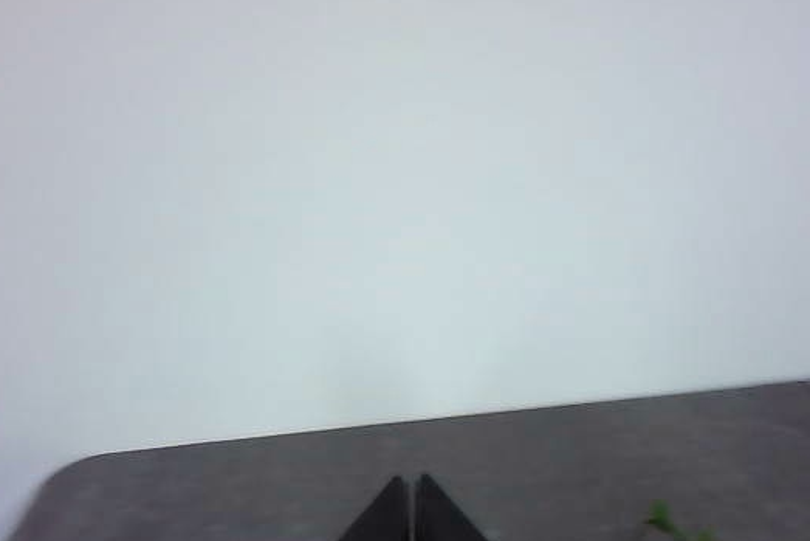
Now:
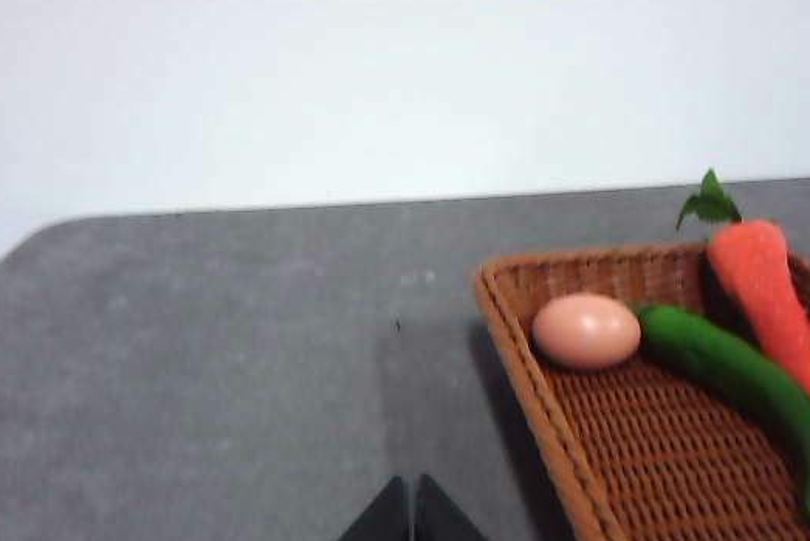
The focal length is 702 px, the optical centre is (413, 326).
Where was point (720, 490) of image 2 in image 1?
out of view
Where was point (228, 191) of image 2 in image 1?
[226, 427]
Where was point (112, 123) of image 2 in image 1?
[118, 379]
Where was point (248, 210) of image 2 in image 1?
[245, 441]
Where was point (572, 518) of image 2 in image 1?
out of view
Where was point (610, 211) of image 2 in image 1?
[579, 440]
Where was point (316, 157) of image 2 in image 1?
[307, 394]
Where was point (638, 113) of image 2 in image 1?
[599, 342]
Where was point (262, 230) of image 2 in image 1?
[260, 473]
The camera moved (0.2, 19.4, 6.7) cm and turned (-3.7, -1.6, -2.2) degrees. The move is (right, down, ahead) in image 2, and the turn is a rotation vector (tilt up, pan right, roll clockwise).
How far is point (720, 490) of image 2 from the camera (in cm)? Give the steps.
Same point in image 1: out of view, so can't triangulate
Depth by eye ≈ 31.6 cm
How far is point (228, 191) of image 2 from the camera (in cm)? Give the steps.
Same point in image 1: (226, 427)
Lens distortion: small
Corrected for the turn = (226, 427) rotated by (3.7, 1.6, 2.2) degrees = (245, 374)
Disparity in y = 374 − 191 = 183 px
Pixels from centre = 374 − 326 = 48 px
Depth = (focal length × move down − pixels from centre × move ahead) / disparity = (702 × 19.4 − 48 × 6.7) / 183 = (13618.8 − 321.6) / 183 = 13297.2 / 183 = 72.7 cm
